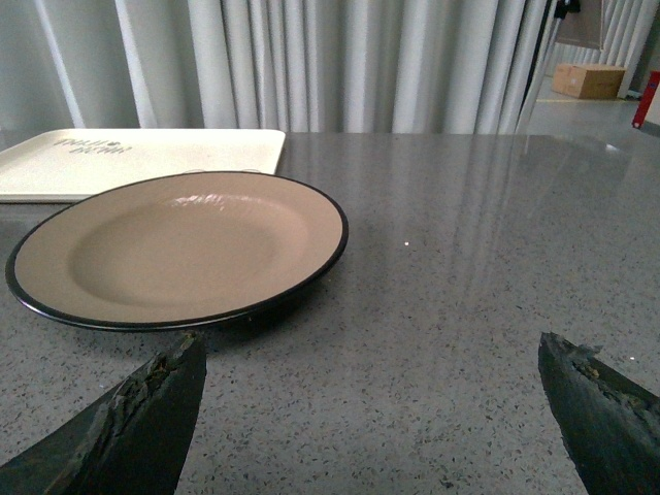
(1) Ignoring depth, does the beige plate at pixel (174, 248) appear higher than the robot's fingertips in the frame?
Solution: yes
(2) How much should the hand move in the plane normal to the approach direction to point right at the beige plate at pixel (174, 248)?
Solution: 0.131 metres to the left, 0.089 metres down
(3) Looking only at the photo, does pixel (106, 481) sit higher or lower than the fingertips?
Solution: lower
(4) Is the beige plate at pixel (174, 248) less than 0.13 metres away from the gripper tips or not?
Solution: no
